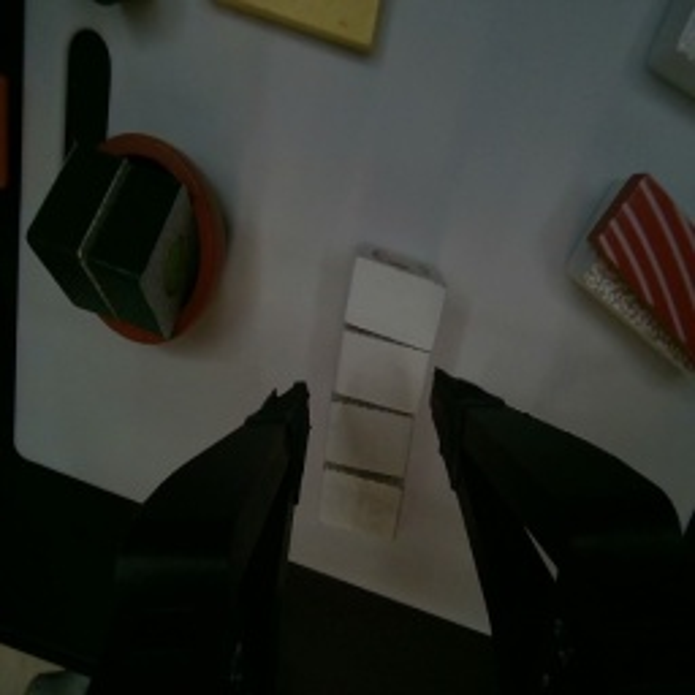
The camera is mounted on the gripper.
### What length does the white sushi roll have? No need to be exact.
3 centimeters

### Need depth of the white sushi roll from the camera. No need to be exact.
18 centimeters

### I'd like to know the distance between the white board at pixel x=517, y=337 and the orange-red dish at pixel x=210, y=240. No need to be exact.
14 centimeters

